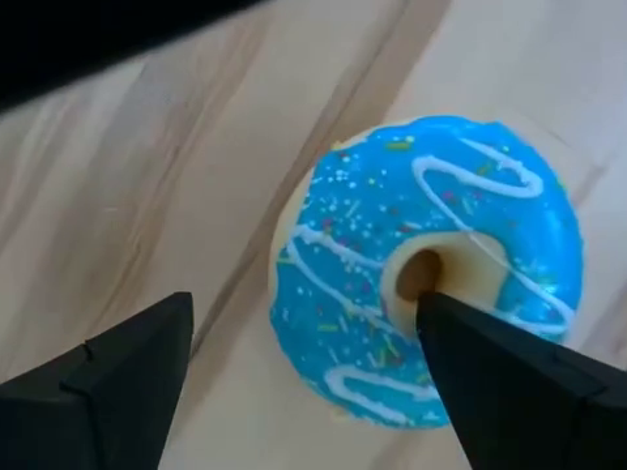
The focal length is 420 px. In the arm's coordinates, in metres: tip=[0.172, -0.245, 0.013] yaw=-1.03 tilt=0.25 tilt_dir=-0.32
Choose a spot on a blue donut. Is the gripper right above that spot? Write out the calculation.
Blue donut: at (440, 174)
Spot straight below the gripper: (310, 312)
Error right in the picture ~ 0.028 m
Error up in the picture ~ 0.035 m
Picture right, in the arm's axes = (cos(yaw), sin(yaw)) = (cos(-1.03), sin(-1.03)) = (0.515, -0.857)
Picture up, in the arm's axes = (-sin(yaw), cos(yaw)) = (0.857, 0.515)
Move = error right * picture right + error up * picture up = 0.028 * (0.515, -0.857) + 0.035 * (0.857, 0.515) = (0.044, -0.006) m
Target = tip + move = (0.172, -0.245) + (0.044, -0.006) = (0.216, -0.251) m
Length of the move = sqrt(0.044**2 + (-0.006)**2) = 0.044 m
Lined up (within 0.02 m)? 0.044 >= 0.02, so no
